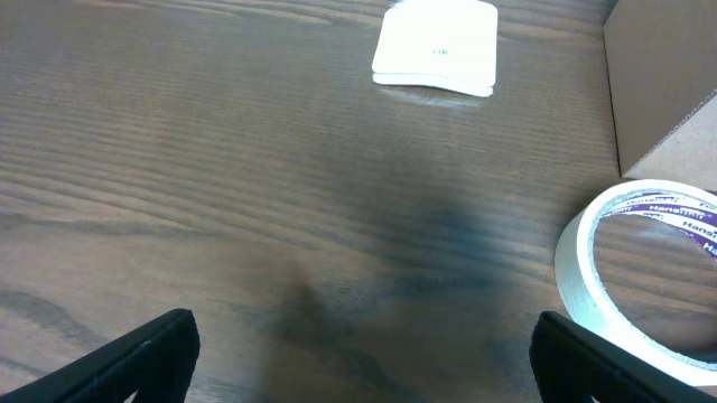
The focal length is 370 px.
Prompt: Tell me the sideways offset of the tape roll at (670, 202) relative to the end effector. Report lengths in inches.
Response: Right by 6.0 in.

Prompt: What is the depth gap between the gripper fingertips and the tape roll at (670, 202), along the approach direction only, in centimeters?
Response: Approximately 8.9 cm.

